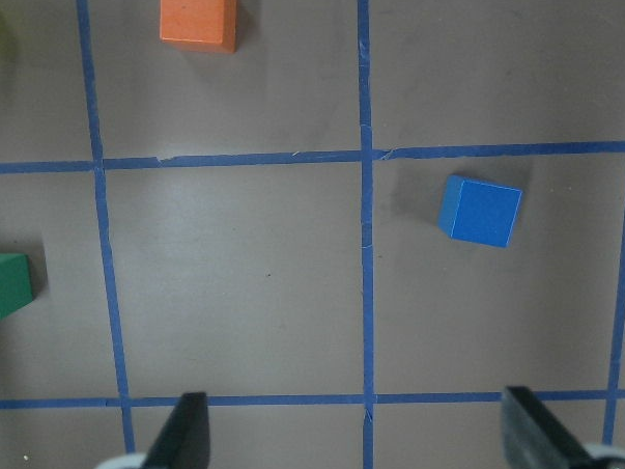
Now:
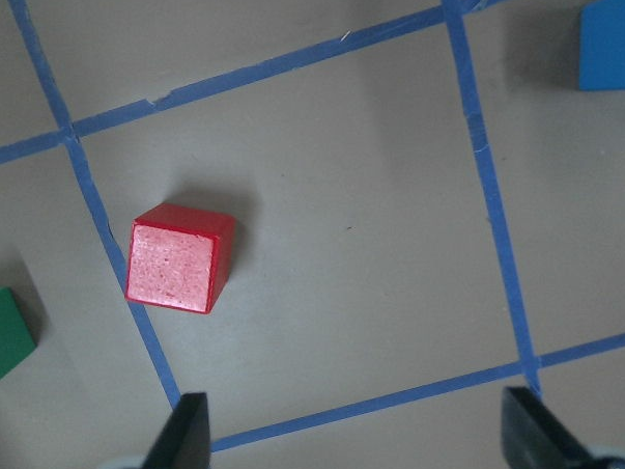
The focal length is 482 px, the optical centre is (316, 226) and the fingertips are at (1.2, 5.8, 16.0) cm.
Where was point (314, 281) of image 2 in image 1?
[237, 305]
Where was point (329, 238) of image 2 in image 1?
[254, 278]
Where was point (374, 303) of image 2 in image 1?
[274, 330]
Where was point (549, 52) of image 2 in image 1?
[423, 197]
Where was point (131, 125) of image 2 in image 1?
[141, 170]
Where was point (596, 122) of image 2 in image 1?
[444, 249]
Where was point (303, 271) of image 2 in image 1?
[231, 296]
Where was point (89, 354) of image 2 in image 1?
[69, 315]
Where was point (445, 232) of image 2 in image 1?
[331, 294]
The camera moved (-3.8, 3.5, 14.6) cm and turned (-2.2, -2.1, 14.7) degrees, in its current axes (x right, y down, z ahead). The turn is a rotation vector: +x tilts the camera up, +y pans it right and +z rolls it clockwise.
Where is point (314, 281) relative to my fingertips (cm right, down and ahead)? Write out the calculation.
In image 1: (237, 305)
Lens distortion: small
With the camera's turn undone = (237, 305) rotated by (2.2, 2.1, -14.7) degrees = (275, 301)
Disparity in x = 275 - 314 = -39 px
Pixels from centre = 275 - 316 = -41 px
Depth = (focal length · move right - pixels from centre · move ahead) / disparity = (482 · (-3.8) - (-41) · 14.6) / (-39) = (-1831.6 - (-598.6)) / (-39) = -1233 / (-39) = 31.6 cm
Right of the camera = (x - centre x) · depth / focal length = (314 - 316) · 31.6 / 482 = -0.1 cm
Down from the camera = (y - centre y) · depth / focal length = (281 - 226) · 31.6 / 482 = 3.6 cm
Offset = (right, down, depth) - fingertips = (-0.1, 3.6, 31.6) - (1.2, 5.8, 16.0) = (-1.3, -2.2, 15.6) cm
Is that point where the fingertips would close? no
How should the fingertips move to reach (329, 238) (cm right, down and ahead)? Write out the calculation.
In image 1: (254, 278)
Lens distortion: small
With the camera's turn undone = (254, 278) rotated by (2.2, 2.1, -14.7) degrees = (285, 271)
Disparity in x = 285 - 329 = -44 px
Pixels from centre = 285 - 316 = -31 px
Depth = (focal length · move right - pixels from centre · move ahead) / disparity = (482 · (-3.8) - (-31) · 14.6) / (-44) = (-1831.6 - (-452.6)) / (-44) = -1379 / (-44) = 31.3 cm
Right of the camera = (x - centre x) · depth / focal length = (329 - 316) · 31.3 / 482 = 0.8 cm
Down from the camera = (y - centre y) · depth / focal length = (238 - 226) · 31.3 / 482 = 0.8 cm
Offset = (right, down, depth) - fingertips = (0.8, 0.8, 31.3) - (1.2, 5.8, 16.0) = (-0.4, -5.0, 15.3) cm
Is that point where the fingertips would close? no
